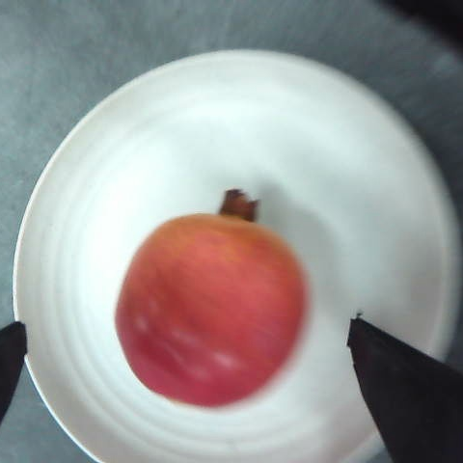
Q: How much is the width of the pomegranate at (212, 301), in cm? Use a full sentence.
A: A gripper closing on the pomegranate at (212, 301) needs an opening of about 7.2cm.
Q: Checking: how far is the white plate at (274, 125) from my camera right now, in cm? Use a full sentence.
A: The z-distance from the camera to the white plate at (274, 125) is 21.6cm.
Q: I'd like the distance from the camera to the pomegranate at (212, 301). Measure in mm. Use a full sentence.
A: The distance between the lens and the pomegranate at (212, 301) is 145mm.
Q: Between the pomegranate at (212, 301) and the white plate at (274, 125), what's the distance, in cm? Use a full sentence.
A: The distance from the pomegranate at (212, 301) to the white plate at (274, 125) is 10.9cm.
